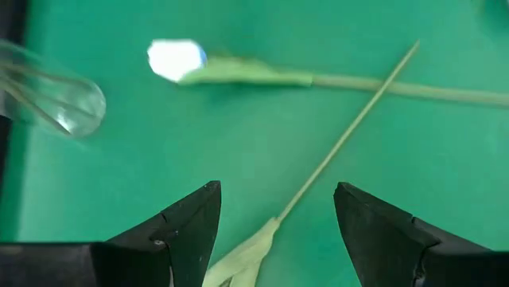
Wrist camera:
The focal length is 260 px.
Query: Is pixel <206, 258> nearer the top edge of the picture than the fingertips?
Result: no
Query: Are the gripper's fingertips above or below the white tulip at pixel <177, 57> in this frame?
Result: below
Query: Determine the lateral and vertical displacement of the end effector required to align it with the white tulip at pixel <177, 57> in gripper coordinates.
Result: left 7.8 centimeters, up 5.2 centimeters
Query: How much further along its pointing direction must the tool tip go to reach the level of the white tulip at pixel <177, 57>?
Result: 13.5 centimeters
